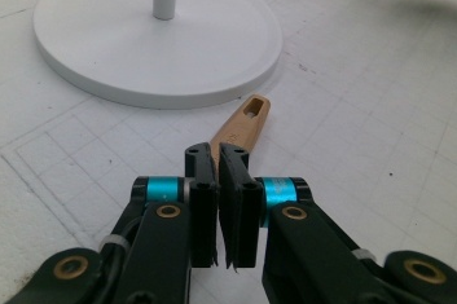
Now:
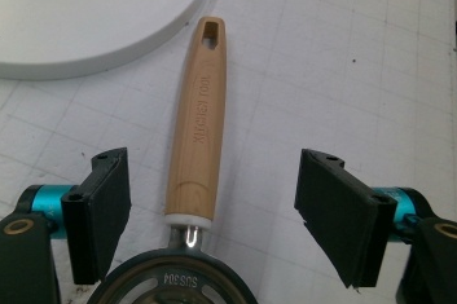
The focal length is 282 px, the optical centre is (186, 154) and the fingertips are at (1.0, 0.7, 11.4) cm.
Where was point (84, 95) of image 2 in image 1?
[134, 120]
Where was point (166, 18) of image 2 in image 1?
[222, 86]
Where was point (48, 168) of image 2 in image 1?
[79, 161]
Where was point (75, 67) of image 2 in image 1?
[136, 98]
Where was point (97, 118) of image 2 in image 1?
[135, 139]
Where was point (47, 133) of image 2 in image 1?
[92, 136]
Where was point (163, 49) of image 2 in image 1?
[212, 109]
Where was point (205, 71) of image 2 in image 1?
[236, 130]
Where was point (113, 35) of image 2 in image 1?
[175, 85]
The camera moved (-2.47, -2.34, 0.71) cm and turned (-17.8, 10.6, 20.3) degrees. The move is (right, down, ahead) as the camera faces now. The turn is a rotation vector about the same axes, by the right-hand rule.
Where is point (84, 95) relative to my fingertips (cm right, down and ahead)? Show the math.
Match in image 1: (134, 120)
Lens distortion: small
Corrected for the turn = (134, 120) rotated by (17.8, -10.6, -20.3) degrees = (44, 55)
Shift in x = 44 - 84 = -40 px
Pixels from centre = 44 - 186 = -142 px
Depth = (focal length * move right - pixels from centre * move ahead) / shift = (282 * (-2.47) - (-142) * 0.71) / (-40) = (-696.54 - (-100.82)) / (-40) = -595.72 / (-40) = 14.9 cm
Right of the camera = (x - centre x) * depth / focal length = (84 - 186) * 14.9 / 282 = -5.4 cm
Down from the camera = (y - centre y) * depth / focal length = (95 - 154) * 14.9 / 282 = -3.1 cm
From the fingertips = (right, down, depth) - fingertips = (-5.4, -3.1, 14.9) - (1.0, 0.7, 11.4) = (-6.4, -3.8, 3.5) cm
Between the fingers? no
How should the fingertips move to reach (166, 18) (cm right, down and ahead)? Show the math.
Match in image 1: (222, 86)
Lens distortion: small
Corrected for the turn = (222, 86) rotated by (17.8, -10.6, -20.3) degrees = (125, -16)
Shift in x = 125 - 166 = -41 px
Pixels from centre = 125 - 186 = -61 px
Depth = (focal length * move right - pixels from centre * move ahead) / shift = (282 * (-2.47) - (-61) * 0.71) / (-41) = (-696.54 - (-43.31)) / (-41) = -653.23 / (-41) = 15.9 cm
Right of the camera = (x - centre x) * depth / focal length = (166 - 186) * 15.9 / 282 = -1.1 cm
Down from the camera = (y - centre y) * depth / focal length = (18 - 154) * 15.9 / 282 = -7.7 cm
From the fingertips = (right, down, depth) - fingertips = (-1.1, -7.7, 15.9) - (1.0, 0.7, 11.4) = (-2.1, -8.4, 4.5) cm
Between the fingers? no
